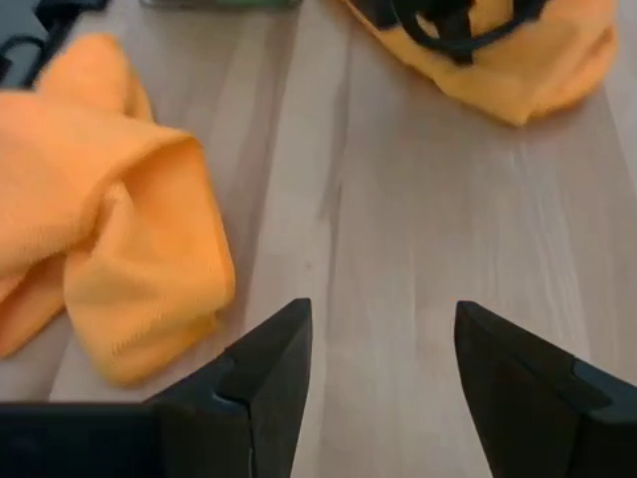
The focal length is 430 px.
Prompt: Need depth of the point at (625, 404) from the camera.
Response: The point at (625, 404) sits about 5.6 cm away.

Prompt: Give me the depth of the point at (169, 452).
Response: I'd estimate 3.6 cm.

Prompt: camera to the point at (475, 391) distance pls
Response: Looks like 9.0 cm.

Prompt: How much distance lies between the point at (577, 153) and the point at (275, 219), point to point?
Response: I get 20.6 cm.

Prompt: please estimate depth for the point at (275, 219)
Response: The camera is 26.8 cm from the point at (275, 219).

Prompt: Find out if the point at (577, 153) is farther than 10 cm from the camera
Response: yes

